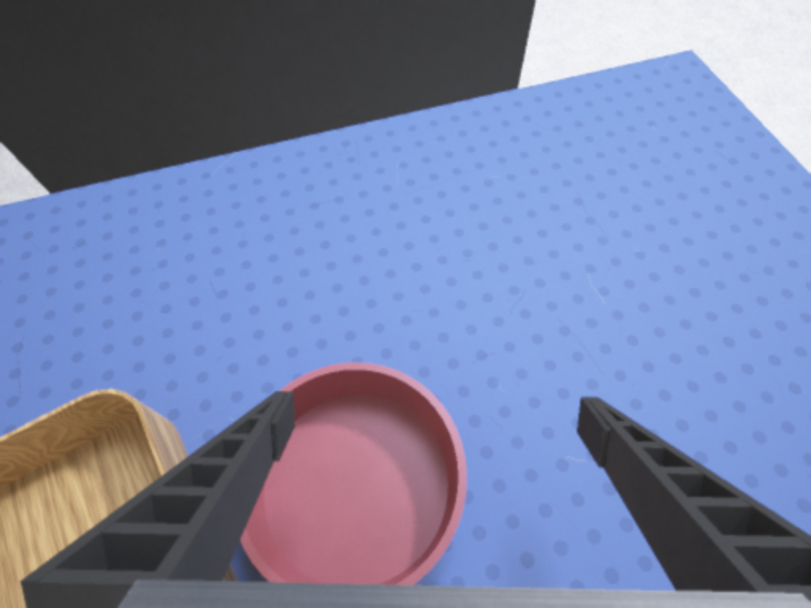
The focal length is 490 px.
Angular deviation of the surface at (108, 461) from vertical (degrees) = 90
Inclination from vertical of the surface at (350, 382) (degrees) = 7
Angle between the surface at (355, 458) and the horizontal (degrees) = 0
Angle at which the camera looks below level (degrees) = 61
